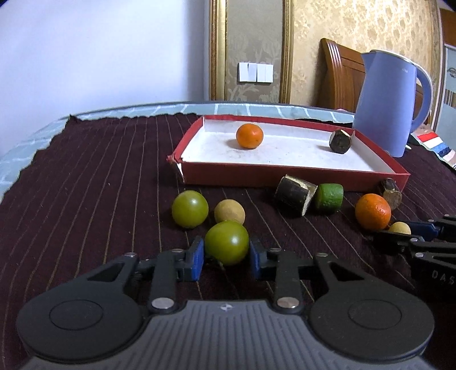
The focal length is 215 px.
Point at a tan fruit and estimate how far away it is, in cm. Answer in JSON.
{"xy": [229, 212], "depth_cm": 18.1}
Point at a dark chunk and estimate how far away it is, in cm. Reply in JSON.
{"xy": [295, 195], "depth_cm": 19.8}
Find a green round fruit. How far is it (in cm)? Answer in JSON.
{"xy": [227, 242], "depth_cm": 13.5}
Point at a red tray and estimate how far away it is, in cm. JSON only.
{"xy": [284, 171], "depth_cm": 22.2}
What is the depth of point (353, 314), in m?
0.048
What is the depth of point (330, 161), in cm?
30.6
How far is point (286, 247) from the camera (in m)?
0.171
